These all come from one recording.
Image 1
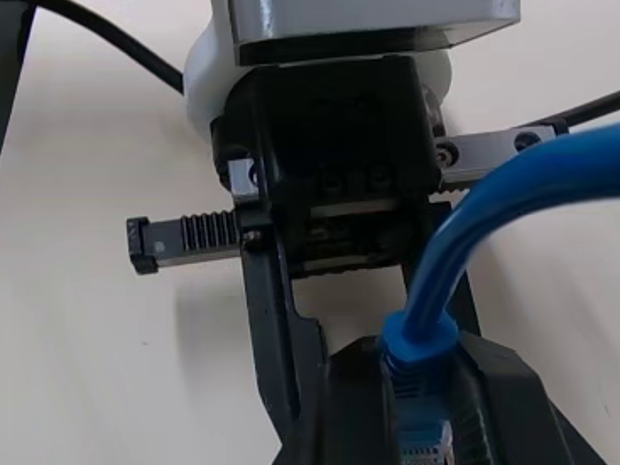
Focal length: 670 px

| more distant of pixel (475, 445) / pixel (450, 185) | Pixel (450, 185). |
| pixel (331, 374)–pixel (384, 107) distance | 0.07 meters. |
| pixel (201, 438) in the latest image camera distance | 0.18 meters. |
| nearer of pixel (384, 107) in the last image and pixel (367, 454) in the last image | Pixel (367, 454) in the last image. |
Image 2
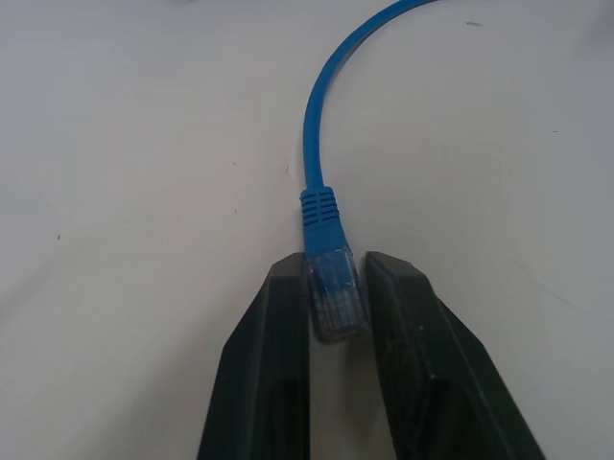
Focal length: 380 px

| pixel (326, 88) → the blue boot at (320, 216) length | 0.06 meters. |
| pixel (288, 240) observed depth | 0.11 meters. |
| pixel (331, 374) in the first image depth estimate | 0.08 meters. |
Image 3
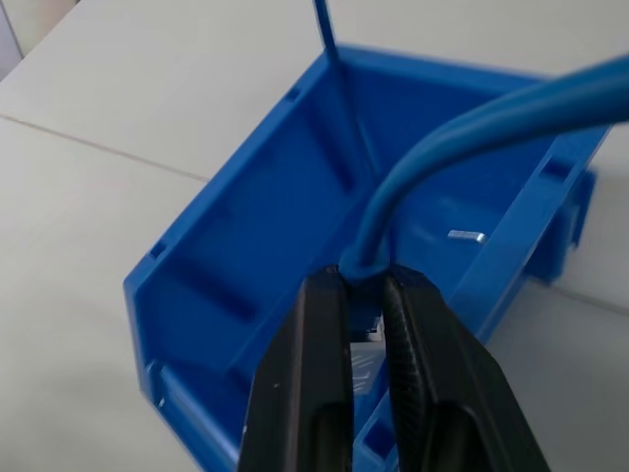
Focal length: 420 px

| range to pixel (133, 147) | 0.42 meters. |
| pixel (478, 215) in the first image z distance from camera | 0.06 meters. |
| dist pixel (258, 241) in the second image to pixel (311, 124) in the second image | 0.04 meters. |
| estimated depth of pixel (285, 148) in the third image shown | 0.21 meters. |
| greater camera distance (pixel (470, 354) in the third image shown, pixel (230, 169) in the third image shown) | Pixel (230, 169) in the third image shown. |
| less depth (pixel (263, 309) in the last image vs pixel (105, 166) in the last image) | Pixel (263, 309) in the last image. |
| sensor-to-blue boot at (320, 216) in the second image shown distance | 0.10 meters. |
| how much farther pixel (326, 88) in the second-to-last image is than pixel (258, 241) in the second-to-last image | 0.02 meters. |
